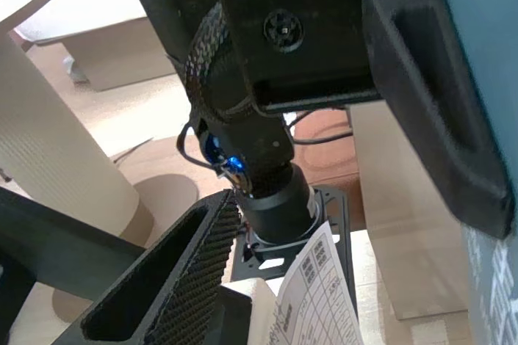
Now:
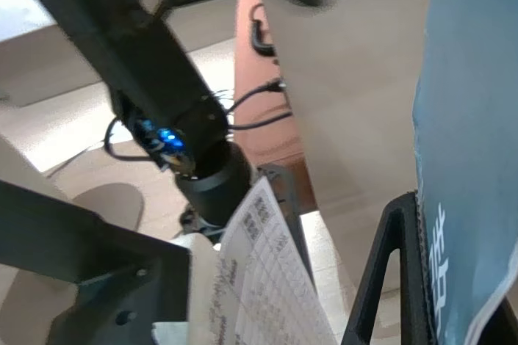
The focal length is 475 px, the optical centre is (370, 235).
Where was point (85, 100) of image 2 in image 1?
[156, 91]
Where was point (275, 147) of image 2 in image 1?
[331, 164]
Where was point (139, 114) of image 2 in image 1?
[211, 133]
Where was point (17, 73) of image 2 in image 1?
[99, 61]
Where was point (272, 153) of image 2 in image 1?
[328, 170]
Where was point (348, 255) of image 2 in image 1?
[391, 278]
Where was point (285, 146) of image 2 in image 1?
[342, 165]
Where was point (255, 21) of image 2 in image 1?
hidden
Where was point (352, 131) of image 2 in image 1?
[410, 158]
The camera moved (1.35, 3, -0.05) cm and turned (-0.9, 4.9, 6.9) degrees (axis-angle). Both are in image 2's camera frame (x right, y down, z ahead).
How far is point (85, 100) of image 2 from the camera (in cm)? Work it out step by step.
Match in image 1: (156, 91)
Lens distortion: small
Without the rotation = (156, 91) rotated by (0.9, -4.9, -6.9) degrees = (87, 107)
Parallax in y = 107 − 100 = 7 px, too small to triangulate
Depth by eye ≈ 204.0 cm
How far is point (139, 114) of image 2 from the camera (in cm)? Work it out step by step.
Match in image 1: (211, 133)
Lens distortion: small
Without the rotation = (211, 133) rotated by (0.9, -4.9, -6.9) degrees = (152, 145)
Parallax in y = 145 − 114 = 31 px
Pixels from centre = 145 − 235 = -90 px
Depth = (focal length × move down − pixels from centre × move ahead) ÷ parallax = (475 × 3 − (-90) × (-0.05)) ÷ 31 = (1425 − 4.5) ÷ 31 = 1420.5 ÷ 31 = 45.8 cm
